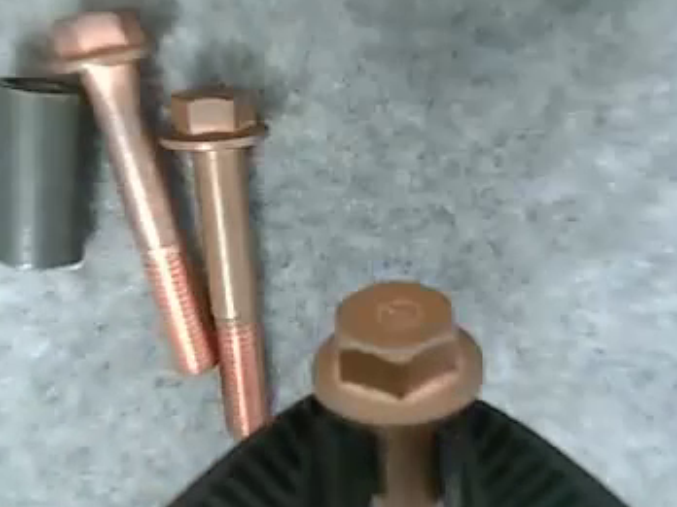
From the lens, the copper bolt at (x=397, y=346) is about 0.11 m away.
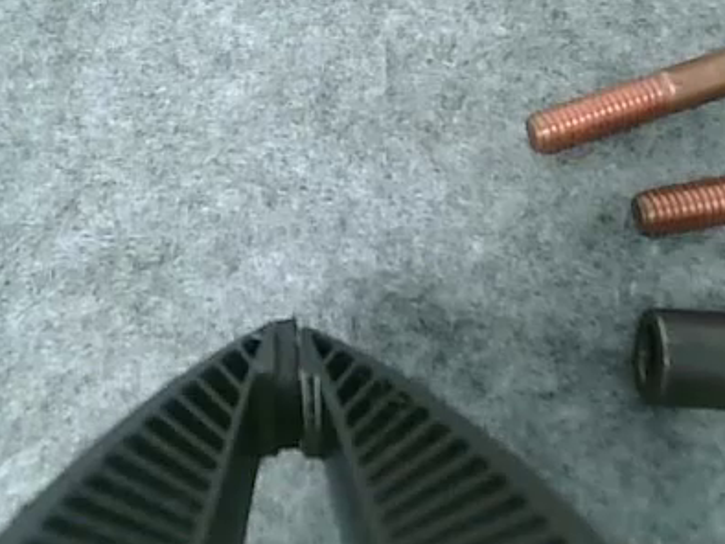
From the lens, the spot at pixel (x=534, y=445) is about 0.16 m away.
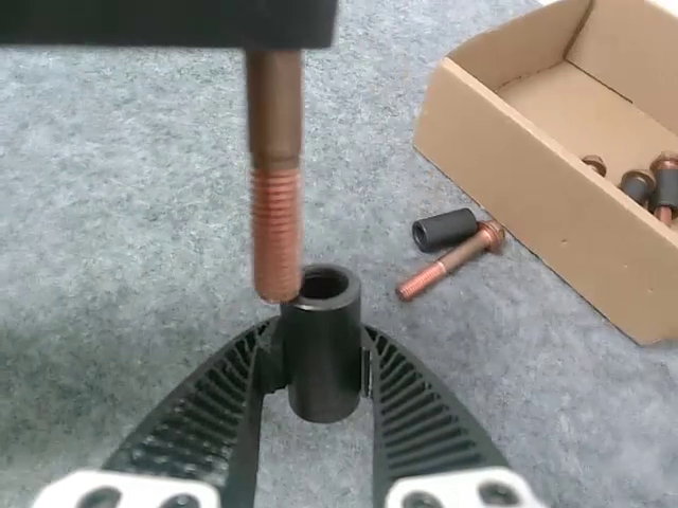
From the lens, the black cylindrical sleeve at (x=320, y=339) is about 0.11 m away.
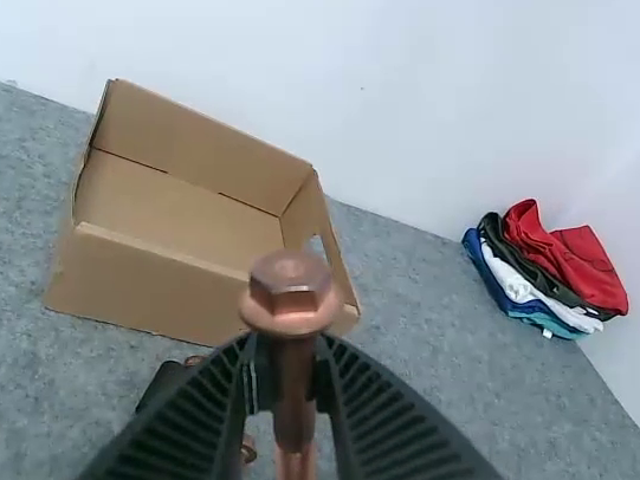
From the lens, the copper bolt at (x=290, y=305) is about 0.11 m away.
